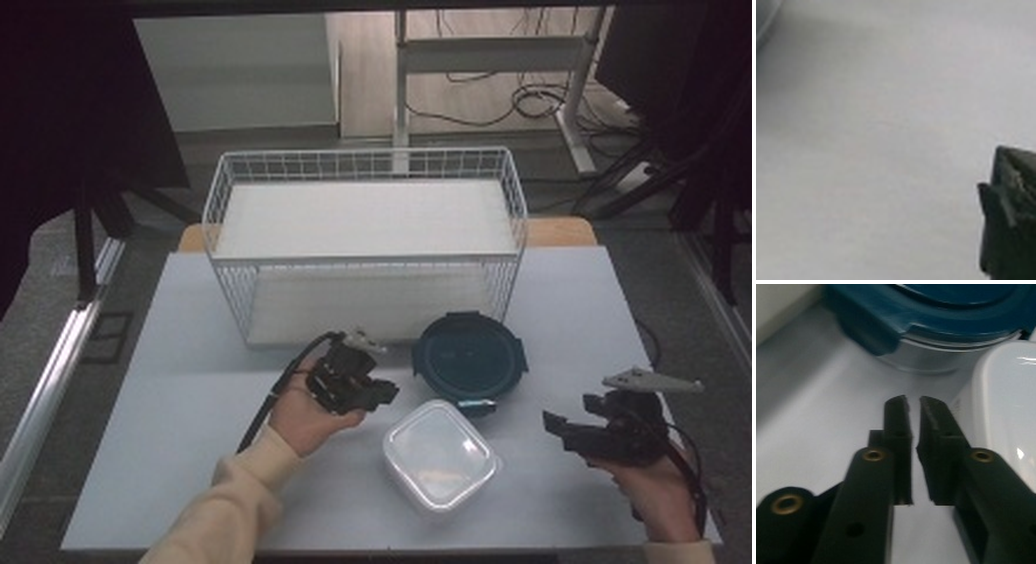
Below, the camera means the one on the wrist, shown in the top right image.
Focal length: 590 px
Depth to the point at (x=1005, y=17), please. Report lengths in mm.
216 mm

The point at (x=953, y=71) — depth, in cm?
20.4 cm

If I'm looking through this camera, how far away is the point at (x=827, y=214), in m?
0.177 m

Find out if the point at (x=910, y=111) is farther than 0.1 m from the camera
Yes

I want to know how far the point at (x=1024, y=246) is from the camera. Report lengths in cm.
9.4 cm

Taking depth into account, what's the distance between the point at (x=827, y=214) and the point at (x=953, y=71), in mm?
65 mm

